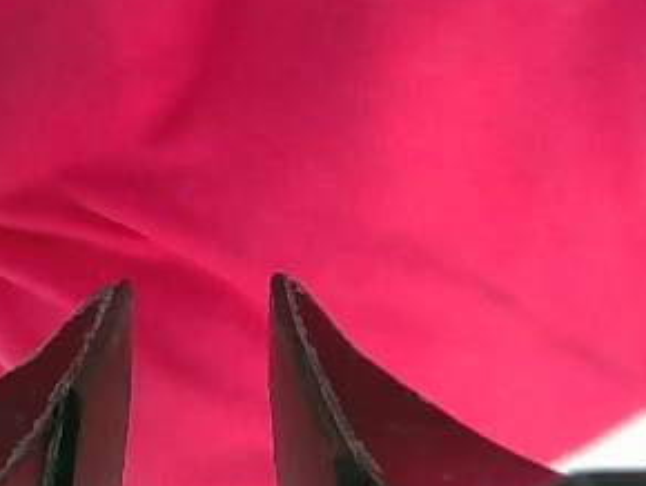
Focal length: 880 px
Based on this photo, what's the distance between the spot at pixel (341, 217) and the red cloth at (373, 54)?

3.8 cm

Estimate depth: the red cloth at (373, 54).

18.8 cm

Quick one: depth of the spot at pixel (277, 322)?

14.1 cm

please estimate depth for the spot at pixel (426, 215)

21.1 cm

